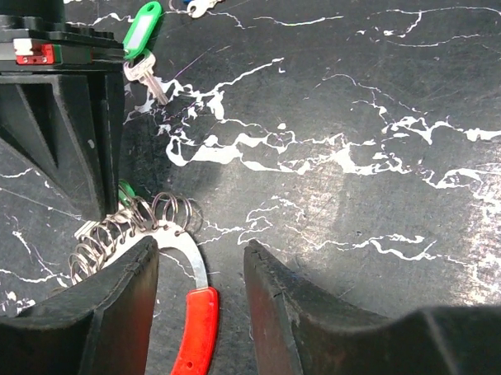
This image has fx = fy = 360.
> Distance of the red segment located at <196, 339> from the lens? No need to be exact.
19 centimeters
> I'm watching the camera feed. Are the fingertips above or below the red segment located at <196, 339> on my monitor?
above
